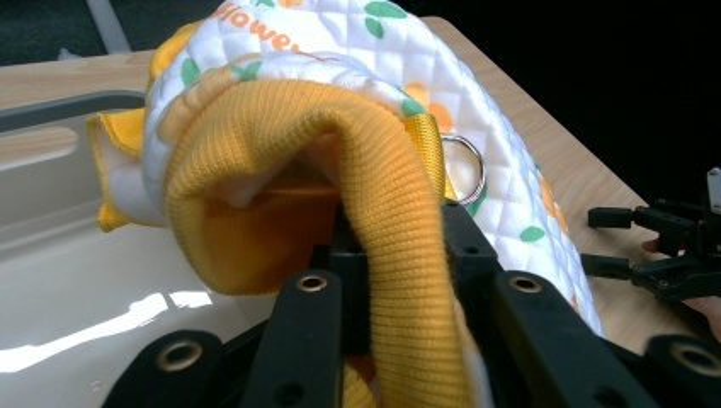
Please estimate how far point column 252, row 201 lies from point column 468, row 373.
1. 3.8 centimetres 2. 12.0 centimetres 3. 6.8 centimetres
3.
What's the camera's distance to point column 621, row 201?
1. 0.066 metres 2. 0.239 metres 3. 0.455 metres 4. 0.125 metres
3.
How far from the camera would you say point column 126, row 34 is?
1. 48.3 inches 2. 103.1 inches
1.
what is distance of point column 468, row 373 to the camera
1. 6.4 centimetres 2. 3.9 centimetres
1.
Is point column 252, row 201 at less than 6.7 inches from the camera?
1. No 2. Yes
2.
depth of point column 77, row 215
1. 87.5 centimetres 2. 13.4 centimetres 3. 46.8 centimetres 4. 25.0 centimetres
4.
